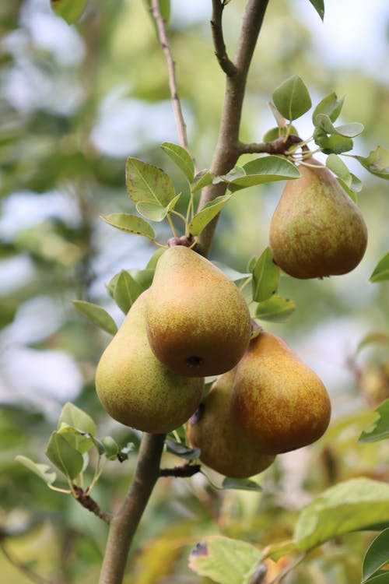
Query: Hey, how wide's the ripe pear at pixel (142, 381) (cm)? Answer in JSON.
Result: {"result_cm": 7.3}
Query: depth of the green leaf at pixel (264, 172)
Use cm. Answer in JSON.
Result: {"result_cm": 73.1}
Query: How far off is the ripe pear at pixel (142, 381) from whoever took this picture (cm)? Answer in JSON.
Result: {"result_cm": 71.8}
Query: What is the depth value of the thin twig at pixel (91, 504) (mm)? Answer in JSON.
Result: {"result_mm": 797}
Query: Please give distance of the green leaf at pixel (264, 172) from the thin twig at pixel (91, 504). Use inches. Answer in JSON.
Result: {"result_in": 10.4}
